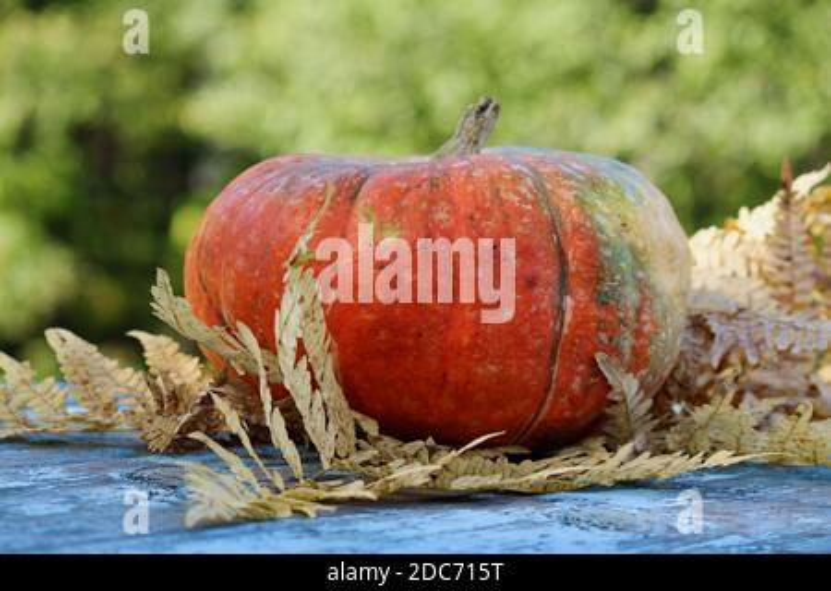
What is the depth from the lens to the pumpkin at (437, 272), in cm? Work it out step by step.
Edge pixels: (184, 272), (691, 272)
Actual span across the view ~ 22.2 cm
Span in the image = 691 - 184 = 507 px
Focal length ~ 2780 px
Distance from the camera = focal length * actual span / span in the image = 2780 * 22.2 / 507 = 121.7 cm
